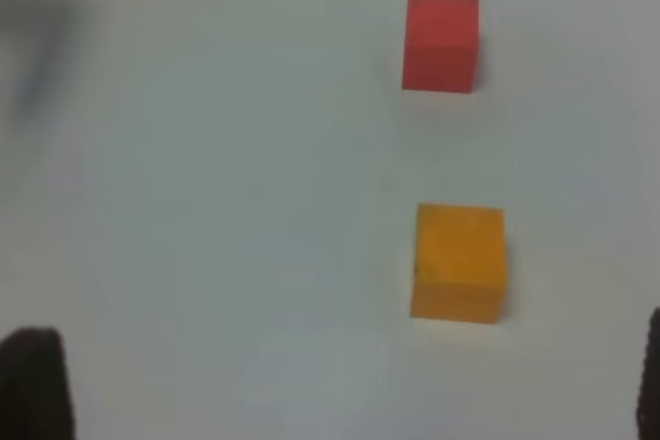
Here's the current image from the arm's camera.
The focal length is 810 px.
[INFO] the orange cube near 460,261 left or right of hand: Right
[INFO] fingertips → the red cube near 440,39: 34 centimeters
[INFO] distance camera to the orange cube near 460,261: 36 centimeters
